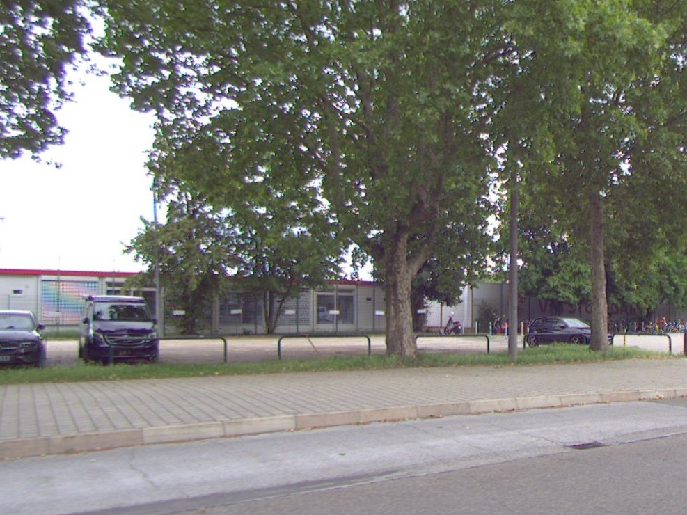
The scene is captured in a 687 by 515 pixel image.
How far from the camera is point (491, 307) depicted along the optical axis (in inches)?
1911

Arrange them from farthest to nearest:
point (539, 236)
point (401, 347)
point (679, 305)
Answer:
point (679, 305) → point (539, 236) → point (401, 347)

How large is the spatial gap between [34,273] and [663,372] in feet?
112

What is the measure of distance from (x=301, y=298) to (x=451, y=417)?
34742 mm

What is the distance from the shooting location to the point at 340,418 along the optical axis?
10.0 metres

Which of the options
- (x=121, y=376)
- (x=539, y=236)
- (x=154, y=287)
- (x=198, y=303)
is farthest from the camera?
(x=539, y=236)

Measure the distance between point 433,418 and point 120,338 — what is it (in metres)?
13.0

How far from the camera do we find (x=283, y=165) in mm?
25940

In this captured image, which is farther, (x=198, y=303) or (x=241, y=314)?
(x=241, y=314)

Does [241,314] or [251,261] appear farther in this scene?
[241,314]

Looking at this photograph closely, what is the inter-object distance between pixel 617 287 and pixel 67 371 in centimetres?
3864

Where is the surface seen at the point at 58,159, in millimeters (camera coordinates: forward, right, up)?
(19089, -7074, 2353)

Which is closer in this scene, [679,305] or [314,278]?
[314,278]

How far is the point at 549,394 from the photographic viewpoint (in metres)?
11.8

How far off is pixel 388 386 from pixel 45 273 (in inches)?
1253

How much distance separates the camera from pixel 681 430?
8.66 m

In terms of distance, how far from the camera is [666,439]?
8.07 metres

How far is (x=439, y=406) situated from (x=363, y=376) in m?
3.16

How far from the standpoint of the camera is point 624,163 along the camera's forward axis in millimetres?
20854

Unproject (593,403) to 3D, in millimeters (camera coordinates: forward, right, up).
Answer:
(11315, 4328, -2444)

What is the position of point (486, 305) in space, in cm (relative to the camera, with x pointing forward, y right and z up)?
(4797, 1018, -323)

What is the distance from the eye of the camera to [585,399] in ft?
38.6

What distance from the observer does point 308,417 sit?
32.3ft
